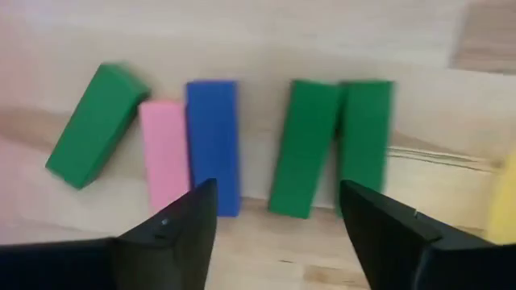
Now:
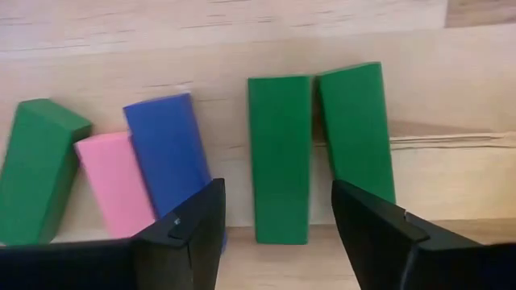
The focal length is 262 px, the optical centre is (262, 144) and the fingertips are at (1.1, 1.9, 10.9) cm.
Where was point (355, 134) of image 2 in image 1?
[363, 138]
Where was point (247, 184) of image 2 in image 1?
[269, 163]
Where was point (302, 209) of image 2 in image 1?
[312, 189]
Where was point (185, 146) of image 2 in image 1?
[227, 123]
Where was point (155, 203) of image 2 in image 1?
[192, 168]
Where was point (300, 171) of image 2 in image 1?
[315, 159]
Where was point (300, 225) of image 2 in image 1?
[307, 202]
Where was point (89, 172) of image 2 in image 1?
[144, 132]
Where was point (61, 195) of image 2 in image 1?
[113, 145]
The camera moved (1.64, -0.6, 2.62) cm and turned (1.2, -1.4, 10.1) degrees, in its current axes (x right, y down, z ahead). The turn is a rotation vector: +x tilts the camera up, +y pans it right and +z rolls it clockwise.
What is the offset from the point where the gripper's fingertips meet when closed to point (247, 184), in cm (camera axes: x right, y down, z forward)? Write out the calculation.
Same point in image 1: (269, 163)
Lens distortion: small
Corrected for the turn = (269, 163) rotated by (-1.2, 1.4, -10.1) degrees = (279, 166)
Shift in x = 279 - 247 = 32 px
Pixels from centre = 279 - 262 = 17 px
Depth = (focal length * move right - pixels from centre * move ahead) / shift = (262 * 1.64 - 17 * 2.62) / 32 = (429.68 - 44.54) / 32 = 385.14 / 32 = 12.0 cm
Right of the camera = (x - centre x) * depth / focal length = (247 - 262) * 12.0 / 262 = -0.7 cm
Down from the camera = (y - centre y) * depth / focal length = (184 - 144) * 12.0 / 262 = 1.8 cm
Offset = (right, down, depth) - fingertips = (-0.7, 1.8, 12.0) - (1.1, 1.9, 10.9) = (-1.8, -0.1, 1.1) cm
Between the fingers? maybe
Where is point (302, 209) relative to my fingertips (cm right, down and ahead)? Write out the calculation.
Same point in image 1: (312, 189)
Lens distortion: small
Corrected for the turn = (312, 189) rotated by (-1.2, 1.4, -10.1) degrees = (327, 185)
Shift in x = 327 - 302 = 25 px
Pixels from centre = 327 - 262 = 65 px
Depth = (focal length * move right - pixels from centre * move ahead) / shift = (262 * 1.64 - 65 * 2.62) / 25 = (429.68 - 170.3) / 25 = 259.38 / 25 = 10.4 cm
Right of the camera = (x - centre x) * depth / focal length = (302 - 262) * 10.4 / 262 = 1.6 cm
Down from the camera = (y - centre y) * depth / focal length = (209 - 144) * 10.4 / 262 = 2.6 cm
Offset = (right, down, depth) - fingertips = (1.6, 2.6, 10.4) - (1.1, 1.9, 10.9) = (0.5, 0.7, -0.5) cm
Between the fingers? yes
